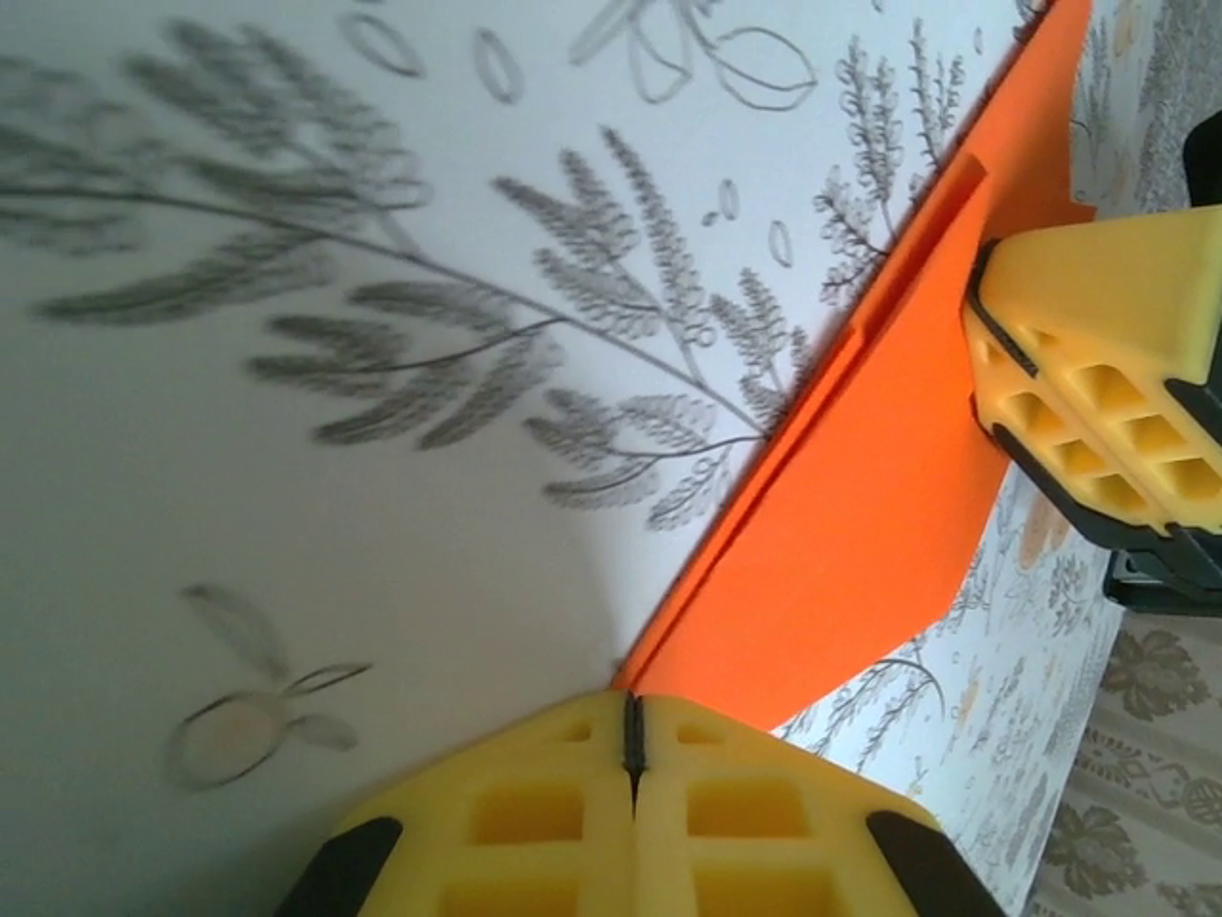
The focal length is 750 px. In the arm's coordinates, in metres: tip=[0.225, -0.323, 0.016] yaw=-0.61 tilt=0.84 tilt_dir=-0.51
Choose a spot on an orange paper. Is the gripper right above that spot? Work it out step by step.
Orange paper: pixel (842, 545)
Going straight down, the gripper lands at: (612, 720)
Offset right in the picture ≈ 0.057 m
Offset up in the picture ≈ 0.003 m
Picture right, in the arm's axes = (cos(yaw), sin(yaw)) = (cos(-0.61), sin(-0.61)) = (0.820, -0.573)
Picture up, in the arm's axes = (-sin(yaw), cos(yaw)) = (0.573, 0.820)
Move = offset right × picture right + offset up × picture up = 0.057 × (0.820, -0.573) + 0.003 × (0.573, 0.820) = (0.048, -0.030) m
Target = tip + move = (0.225, -0.323) + (0.048, -0.030) = (0.273, -0.353) m
Length of the move = √(0.048² + (-0.030)²) = 0.057 m
Lined up (within 0.02 m)? 0.057 ≥ 0.02, so no
